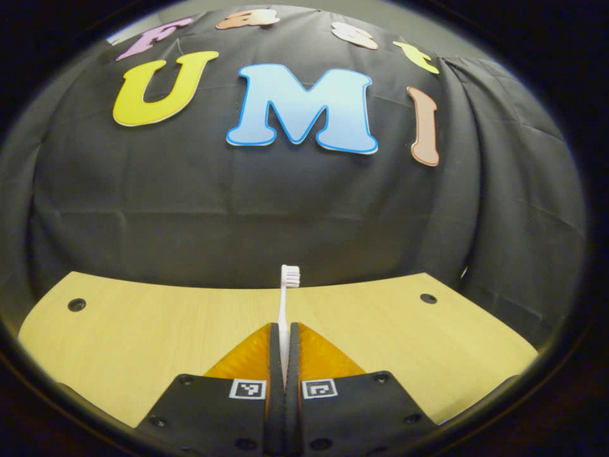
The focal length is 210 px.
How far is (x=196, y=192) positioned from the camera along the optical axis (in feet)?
1.437

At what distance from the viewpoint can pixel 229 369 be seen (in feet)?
0.231

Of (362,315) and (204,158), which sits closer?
(362,315)

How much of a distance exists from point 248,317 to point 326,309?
166mm

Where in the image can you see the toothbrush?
[284, 317]

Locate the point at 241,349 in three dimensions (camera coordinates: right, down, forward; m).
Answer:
(-0.033, 0.078, 0.090)

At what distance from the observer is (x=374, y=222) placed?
56.6 centimetres

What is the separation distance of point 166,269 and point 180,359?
314mm

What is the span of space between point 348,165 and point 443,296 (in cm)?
51.9

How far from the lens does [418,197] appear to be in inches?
23.58

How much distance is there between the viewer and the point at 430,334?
12.45 inches

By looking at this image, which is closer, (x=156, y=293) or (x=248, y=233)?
(x=156, y=293)

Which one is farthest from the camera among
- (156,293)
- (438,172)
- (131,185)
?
(438,172)

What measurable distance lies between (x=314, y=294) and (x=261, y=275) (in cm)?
15.4

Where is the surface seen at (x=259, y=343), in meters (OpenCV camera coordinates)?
(-0.025, 0.077, 0.098)

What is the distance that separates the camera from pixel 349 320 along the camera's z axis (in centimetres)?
36.9

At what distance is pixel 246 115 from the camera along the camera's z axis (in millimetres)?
442

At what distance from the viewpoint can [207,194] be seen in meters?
0.446
